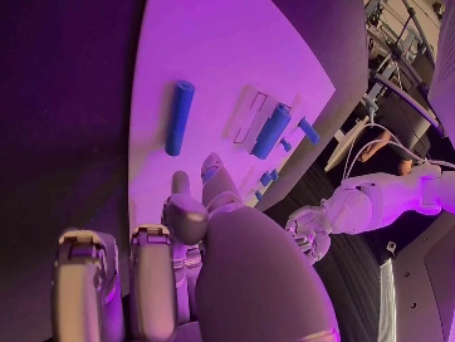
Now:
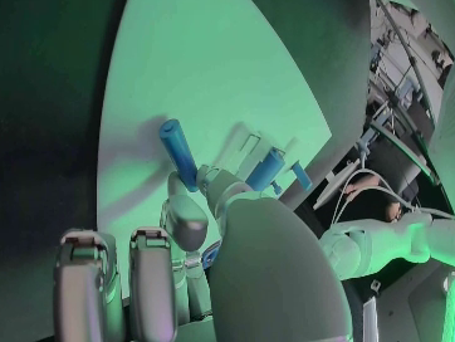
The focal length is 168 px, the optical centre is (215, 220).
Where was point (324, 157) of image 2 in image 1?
[331, 114]
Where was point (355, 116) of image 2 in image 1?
[357, 70]
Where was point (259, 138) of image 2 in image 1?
[266, 96]
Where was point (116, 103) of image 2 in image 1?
[145, 77]
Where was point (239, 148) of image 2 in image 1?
[249, 107]
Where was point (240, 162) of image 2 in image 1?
[251, 120]
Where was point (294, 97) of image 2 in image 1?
[295, 56]
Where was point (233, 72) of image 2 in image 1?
[239, 40]
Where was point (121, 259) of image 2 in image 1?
hidden
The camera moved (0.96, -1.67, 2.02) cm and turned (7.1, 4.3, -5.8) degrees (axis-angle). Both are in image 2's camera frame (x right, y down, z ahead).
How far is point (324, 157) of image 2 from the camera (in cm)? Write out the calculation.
Same point in image 1: (331, 114)
Lens distortion: too large to triangulate
Estimated depth ≈ 40.3 cm
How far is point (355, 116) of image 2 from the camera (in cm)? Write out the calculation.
Same point in image 1: (357, 70)
Lens distortion: too large to triangulate
Estimated depth ≈ 30.8 cm
